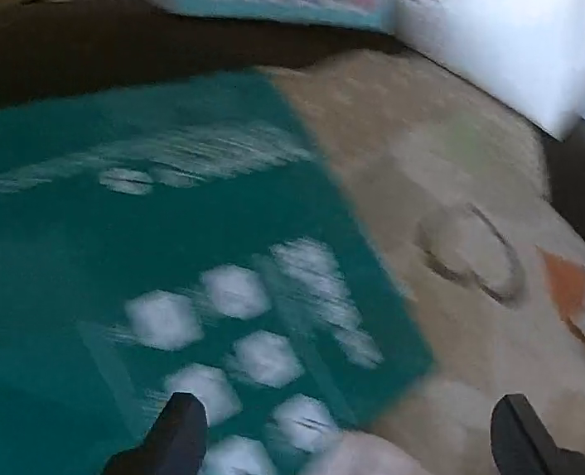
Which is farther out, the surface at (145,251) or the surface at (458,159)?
The surface at (458,159)
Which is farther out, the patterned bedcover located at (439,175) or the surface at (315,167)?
The patterned bedcover located at (439,175)
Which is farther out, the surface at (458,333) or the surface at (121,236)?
The surface at (458,333)
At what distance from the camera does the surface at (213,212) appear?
About 241 mm
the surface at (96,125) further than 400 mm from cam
No
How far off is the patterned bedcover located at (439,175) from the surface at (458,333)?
About 187 mm
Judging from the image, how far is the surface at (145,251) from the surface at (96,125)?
About 75 mm
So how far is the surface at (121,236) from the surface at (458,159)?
About 403 mm
